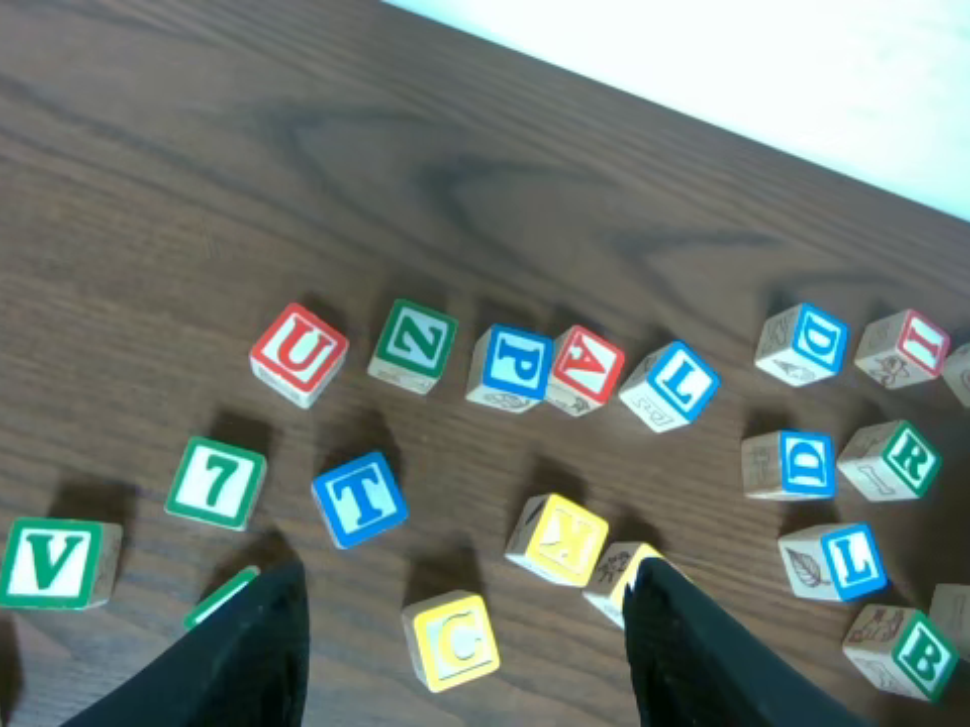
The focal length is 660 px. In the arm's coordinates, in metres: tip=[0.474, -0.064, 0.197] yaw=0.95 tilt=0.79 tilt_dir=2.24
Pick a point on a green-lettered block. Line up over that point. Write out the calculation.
Green-lettered block: pixel (213, 495)
Where the gripper would land: (334, 576)
Offset right in the picture ≈ -0.050 m
Offset up in the picture ≈ 0.030 m
Picture right, in the arm's axes = (cos(yaw), sin(yaw)) = (cos(0.95), sin(0.95)) = (0.582, 0.813)
Picture up, in the arm's axes = (-sin(yaw), cos(yaw)) = (-0.813, 0.582)
Move = offset right × picture right + offset up × picture up = -0.050 × (0.582, 0.813) + 0.030 × (-0.813, 0.582) = (-0.053, -0.023) m
New position = tip + move = (0.474, -0.064) + (-0.053, -0.023) = (0.421, -0.087) m
Length of the move = √((-0.053)² + (-0.023)²) = 0.058 m
Lined up already (within 0.02 m)? 0.058 ≥ 0.02, so no
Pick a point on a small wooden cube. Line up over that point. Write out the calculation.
Small wooden cube: pixel (61, 552)
Where the gripper would land: (334, 576)
Offset right in the picture ≈ -0.099 m
Offset up in the picture ≈ 0.008 m
Picture right, in the arm's axes = (cos(yaw), sin(yaw)) = (cos(0.95), sin(0.95)) = (0.582, 0.813)
Picture up, in the arm's axes = (-sin(yaw), cos(yaw)) = (-0.813, 0.582)
Move = offset right × picture right + offset up × picture up = -0.099 × (0.582, 0.813) + 0.008 × (-0.813, 0.582) = (-0.064, -0.076) m
New position = tip + move = (0.474, -0.064) + (-0.064, -0.076) = (0.410, -0.140) m
Length of the move = √((-0.064)² + (-0.076)²) = 0.099 m
Lined up already (within 0.02 m)? 0.099 ≥ 0.02, so no
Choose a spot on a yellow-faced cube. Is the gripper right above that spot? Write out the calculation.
Yellow-faced cube: pixel (447, 622)
Where the gripper would land: (334, 576)
Offset right in the picture ≈ 0.042 m
Offset up in the picture ≈ -0.016 m
Picture right, in the arm's axes = (cos(yaw), sin(yaw)) = (cos(0.95), sin(0.95)) = (0.582, 0.813)
Picture up, in the arm's axes = (-sin(yaw), cos(yaw)) = (-0.813, 0.582)
Move = offset right × picture right + offset up × picture up = 0.042 × (0.582, 0.813) + (-0.016) × (-0.813, 0.582) = (0.037, 0.025) m
New position = tip + move = (0.474, -0.064) + (0.037, 0.025) = (0.511, -0.039) m
Length of the move = √(0.037² + 0.025²) = 0.045 m
Lined up (within 0.02 m)? 0.045 ≥ 0.02, so no
